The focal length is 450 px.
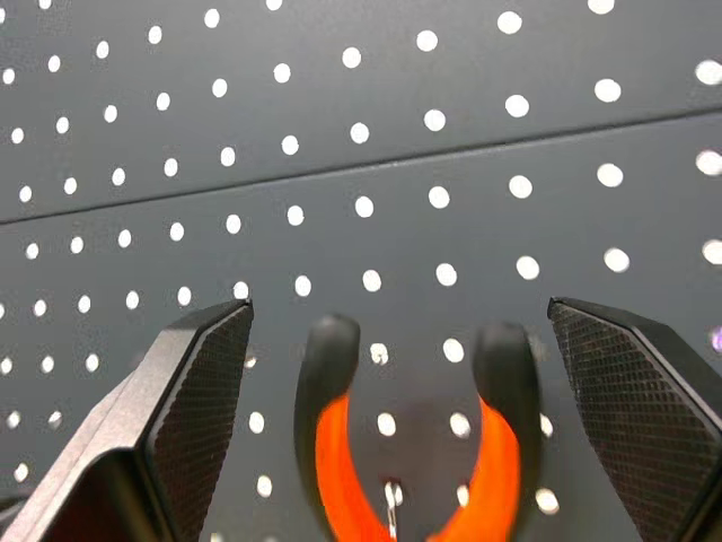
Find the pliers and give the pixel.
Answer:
(339, 461)

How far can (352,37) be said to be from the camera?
158 millimetres

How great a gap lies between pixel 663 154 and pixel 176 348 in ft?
0.46

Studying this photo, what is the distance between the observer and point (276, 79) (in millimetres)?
166

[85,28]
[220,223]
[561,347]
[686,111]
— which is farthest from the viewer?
[85,28]

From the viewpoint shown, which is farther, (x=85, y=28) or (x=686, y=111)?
(x=85, y=28)

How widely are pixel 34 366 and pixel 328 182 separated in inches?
5.90

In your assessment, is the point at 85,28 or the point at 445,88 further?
the point at 85,28

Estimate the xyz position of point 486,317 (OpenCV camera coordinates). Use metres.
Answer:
(0.041, 0.014, 0.139)

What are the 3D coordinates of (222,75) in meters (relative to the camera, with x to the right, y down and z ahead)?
(-0.052, -0.077, 0.173)

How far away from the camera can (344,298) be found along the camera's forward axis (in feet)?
0.50

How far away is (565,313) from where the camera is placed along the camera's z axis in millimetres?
96

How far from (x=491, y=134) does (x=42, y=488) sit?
14.1 centimetres

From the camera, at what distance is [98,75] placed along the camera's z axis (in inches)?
7.47

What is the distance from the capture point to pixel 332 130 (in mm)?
158

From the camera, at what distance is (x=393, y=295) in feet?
0.48

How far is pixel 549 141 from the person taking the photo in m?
0.14
